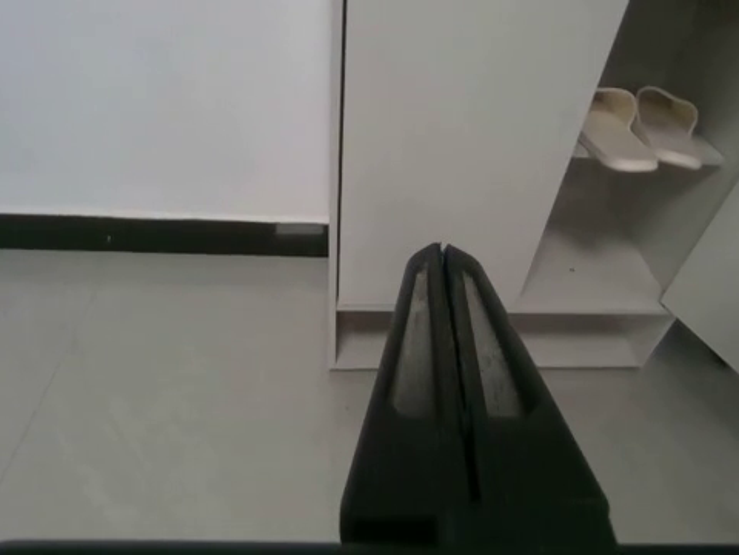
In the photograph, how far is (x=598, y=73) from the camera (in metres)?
0.382

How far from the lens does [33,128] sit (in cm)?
63.6

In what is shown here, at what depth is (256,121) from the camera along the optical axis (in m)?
0.636

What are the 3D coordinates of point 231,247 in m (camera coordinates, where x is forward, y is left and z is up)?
(0.754, 0.202, 0.044)

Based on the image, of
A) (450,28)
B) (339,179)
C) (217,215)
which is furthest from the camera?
(217,215)

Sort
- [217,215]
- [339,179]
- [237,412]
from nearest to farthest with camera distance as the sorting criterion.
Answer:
[339,179]
[237,412]
[217,215]

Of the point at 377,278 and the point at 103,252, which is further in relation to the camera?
the point at 103,252

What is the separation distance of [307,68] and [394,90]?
257 mm

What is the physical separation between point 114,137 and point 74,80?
7.3 centimetres

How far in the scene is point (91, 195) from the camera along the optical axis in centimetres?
69.8

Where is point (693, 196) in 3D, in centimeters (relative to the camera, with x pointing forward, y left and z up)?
(54.9, -36.9, 9.2)

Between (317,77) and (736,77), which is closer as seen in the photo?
(736,77)

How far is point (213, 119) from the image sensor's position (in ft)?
2.080

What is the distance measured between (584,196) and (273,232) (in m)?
0.456

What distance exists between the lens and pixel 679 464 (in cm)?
56.9

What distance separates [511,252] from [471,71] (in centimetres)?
19.5

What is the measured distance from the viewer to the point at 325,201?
0.716 meters

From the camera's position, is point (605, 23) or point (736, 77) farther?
point (736, 77)

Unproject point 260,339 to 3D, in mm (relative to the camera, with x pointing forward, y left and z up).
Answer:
(657, 139, -80)

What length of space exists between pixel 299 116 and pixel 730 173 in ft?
1.600

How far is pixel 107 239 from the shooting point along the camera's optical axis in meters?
0.737

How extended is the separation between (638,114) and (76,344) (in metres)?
0.707

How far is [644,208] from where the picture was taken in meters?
0.643
